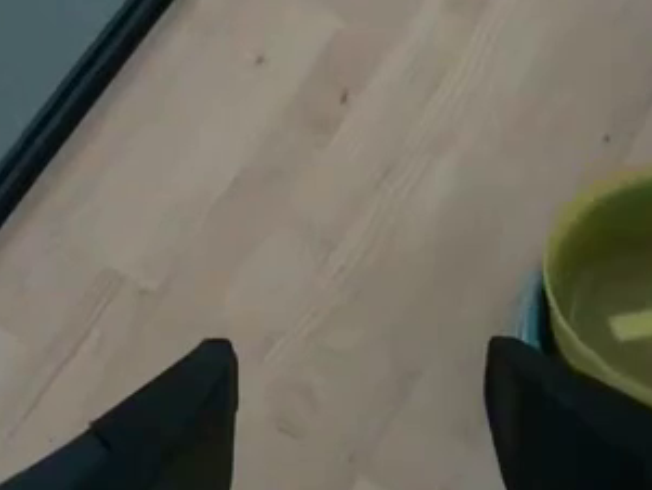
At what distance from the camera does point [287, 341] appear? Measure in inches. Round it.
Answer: 17 inches.
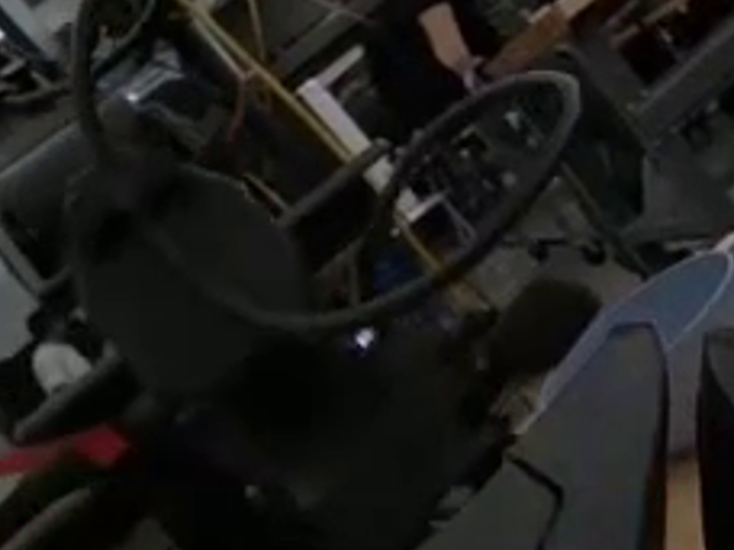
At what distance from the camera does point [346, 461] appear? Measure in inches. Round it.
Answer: 14 inches.
